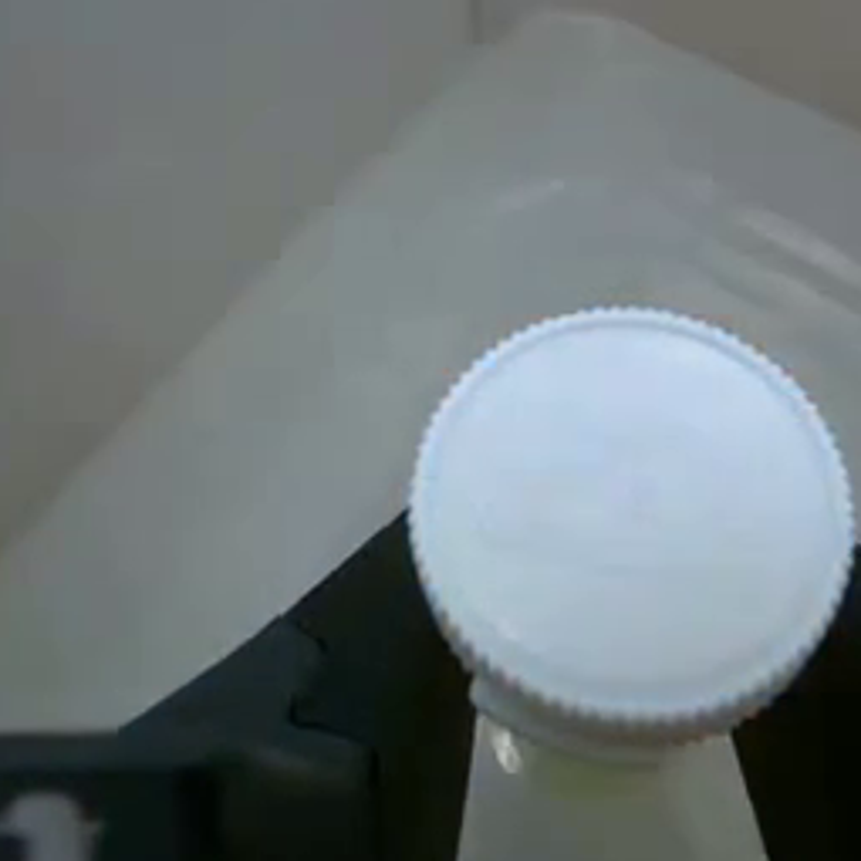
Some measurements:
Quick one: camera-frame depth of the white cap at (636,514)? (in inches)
roughly 2.8 in

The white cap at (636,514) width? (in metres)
roughly 0.029 m

